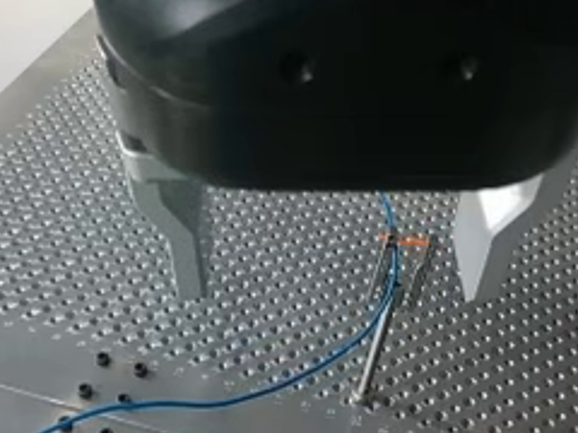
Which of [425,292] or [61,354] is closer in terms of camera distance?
[61,354]

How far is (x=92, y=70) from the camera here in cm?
86.3

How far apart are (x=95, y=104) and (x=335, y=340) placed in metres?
0.402

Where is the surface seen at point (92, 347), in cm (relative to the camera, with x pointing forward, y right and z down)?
(56.0, -15.2, 10.1)

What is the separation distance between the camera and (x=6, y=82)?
6.253 ft

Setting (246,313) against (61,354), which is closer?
(61,354)

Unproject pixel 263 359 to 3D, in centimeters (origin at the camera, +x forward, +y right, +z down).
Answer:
(57.0, -2.0, 11.3)

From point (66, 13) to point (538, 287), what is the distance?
4.590ft

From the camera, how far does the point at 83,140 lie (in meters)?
0.759

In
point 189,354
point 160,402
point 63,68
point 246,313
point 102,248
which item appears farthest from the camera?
point 63,68

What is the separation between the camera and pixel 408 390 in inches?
22.20

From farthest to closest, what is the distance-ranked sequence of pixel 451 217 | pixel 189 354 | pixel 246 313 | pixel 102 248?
pixel 451 217, pixel 102 248, pixel 246 313, pixel 189 354

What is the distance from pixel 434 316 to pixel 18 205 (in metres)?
0.390

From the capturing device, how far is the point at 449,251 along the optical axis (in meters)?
0.693

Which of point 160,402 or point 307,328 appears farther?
point 307,328

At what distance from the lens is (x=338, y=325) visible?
60.7 centimetres

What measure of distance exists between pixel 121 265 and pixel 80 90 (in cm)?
28.5

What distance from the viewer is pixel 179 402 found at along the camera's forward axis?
1.735 ft

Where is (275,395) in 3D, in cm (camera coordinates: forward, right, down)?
(54.6, -1.0, 13.5)

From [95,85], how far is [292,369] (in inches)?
17.48

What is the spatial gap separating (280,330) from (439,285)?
15.8 centimetres

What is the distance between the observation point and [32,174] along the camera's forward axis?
0.709 m

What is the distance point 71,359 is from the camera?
1.805 feet
